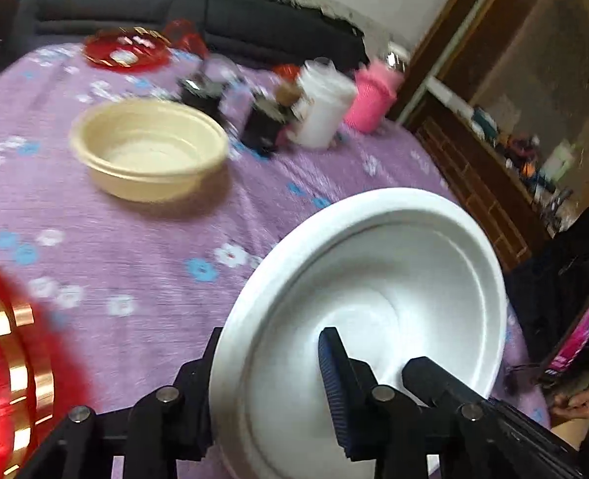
What's the distance to the white jar @ (322, 102) from the camera position?
Approximately 0.372 meters
Guess how far the spot at pixel (374, 144) is from the lens.
Approximately 0.552 meters
What's the z-distance of the cream bowl @ (150, 146) from the camera?
Approximately 0.285 meters
How far away does the white foam bowl @ (374, 298) sit from the point where this was shot?
Approximately 0.139 meters
